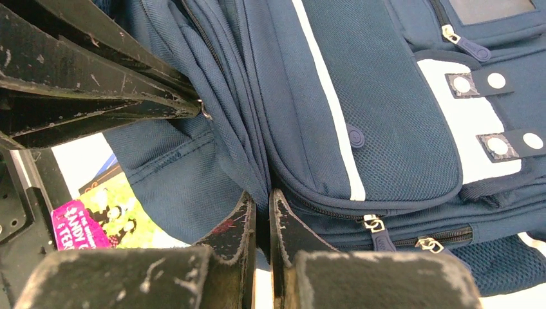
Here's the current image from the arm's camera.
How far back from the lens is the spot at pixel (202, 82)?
13.7 cm.

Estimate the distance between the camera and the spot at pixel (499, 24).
26.3 cm.

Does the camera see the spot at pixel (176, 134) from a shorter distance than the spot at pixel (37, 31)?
Nope.

